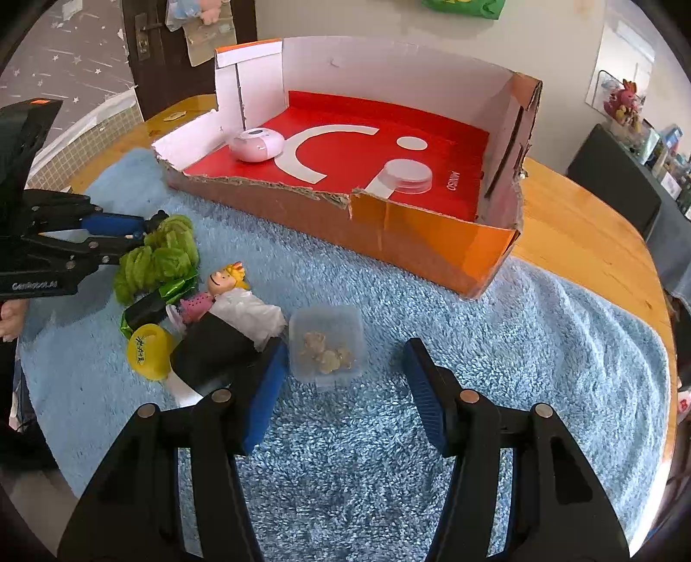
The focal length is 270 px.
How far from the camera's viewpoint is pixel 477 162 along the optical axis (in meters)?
0.219

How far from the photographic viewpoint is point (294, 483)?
8.7 centimetres

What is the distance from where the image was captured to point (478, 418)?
0.063m

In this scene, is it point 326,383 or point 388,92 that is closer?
point 326,383

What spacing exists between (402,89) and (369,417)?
10.95 inches

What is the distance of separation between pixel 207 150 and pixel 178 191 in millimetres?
63

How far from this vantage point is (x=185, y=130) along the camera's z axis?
7.21 inches

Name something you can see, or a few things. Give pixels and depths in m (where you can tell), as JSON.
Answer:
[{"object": "cardboard tray", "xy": [414, 242]}, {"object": "pink case", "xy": [258, 146], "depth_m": 0.196}, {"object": "clear plastic box", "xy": [326, 343]}]

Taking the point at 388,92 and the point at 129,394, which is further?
the point at 388,92

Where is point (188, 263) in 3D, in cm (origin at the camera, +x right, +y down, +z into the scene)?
(-8.4, -1.0, 12.8)

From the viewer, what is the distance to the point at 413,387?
10.0 cm

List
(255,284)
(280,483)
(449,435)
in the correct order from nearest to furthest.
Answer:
(449,435) < (280,483) < (255,284)

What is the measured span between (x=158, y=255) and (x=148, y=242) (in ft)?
0.058

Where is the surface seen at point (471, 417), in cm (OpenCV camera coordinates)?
(3.7, 3.9, 6.4)

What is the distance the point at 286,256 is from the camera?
0.149m

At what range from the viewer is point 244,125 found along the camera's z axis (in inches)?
9.31

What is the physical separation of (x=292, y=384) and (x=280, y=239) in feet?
0.278

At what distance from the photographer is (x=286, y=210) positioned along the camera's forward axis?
0.147 m
